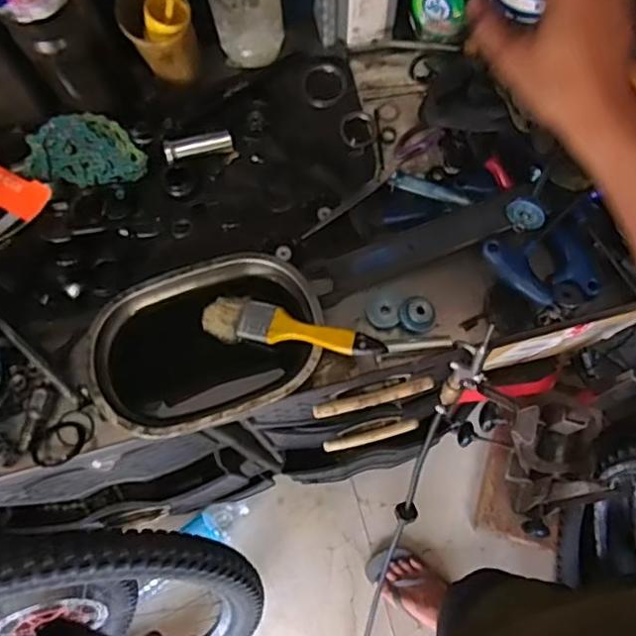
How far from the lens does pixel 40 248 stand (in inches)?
24.84

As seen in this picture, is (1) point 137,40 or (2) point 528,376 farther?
(2) point 528,376

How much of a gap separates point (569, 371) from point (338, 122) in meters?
0.88

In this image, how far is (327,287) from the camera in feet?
2.07

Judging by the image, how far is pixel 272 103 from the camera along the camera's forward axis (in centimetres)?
68.9

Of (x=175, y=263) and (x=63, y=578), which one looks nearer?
(x=175, y=263)

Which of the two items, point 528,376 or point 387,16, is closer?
point 387,16

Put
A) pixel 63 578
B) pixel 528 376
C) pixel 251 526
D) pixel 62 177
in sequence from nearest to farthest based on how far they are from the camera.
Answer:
pixel 62 177
pixel 63 578
pixel 528 376
pixel 251 526

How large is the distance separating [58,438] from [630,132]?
545mm

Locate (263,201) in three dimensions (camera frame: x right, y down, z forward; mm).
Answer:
(-54, -117, 662)

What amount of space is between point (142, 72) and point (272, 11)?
15.8 cm

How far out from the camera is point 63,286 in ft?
2.06

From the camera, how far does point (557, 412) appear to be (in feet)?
4.03

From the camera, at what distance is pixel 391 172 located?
0.65 metres

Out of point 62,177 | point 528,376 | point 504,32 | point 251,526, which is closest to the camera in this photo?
point 504,32

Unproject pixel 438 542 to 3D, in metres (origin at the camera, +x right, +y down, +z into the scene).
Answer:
(0.269, 0.500, 1.323)

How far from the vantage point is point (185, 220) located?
0.66 metres

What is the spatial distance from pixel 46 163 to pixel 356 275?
332 mm

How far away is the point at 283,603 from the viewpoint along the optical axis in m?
1.30

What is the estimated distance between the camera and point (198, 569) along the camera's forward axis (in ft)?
2.94

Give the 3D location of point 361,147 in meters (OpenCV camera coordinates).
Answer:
(0.049, -0.179, 0.679)

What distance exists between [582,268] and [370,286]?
0.21m

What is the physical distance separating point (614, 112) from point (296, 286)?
312 millimetres
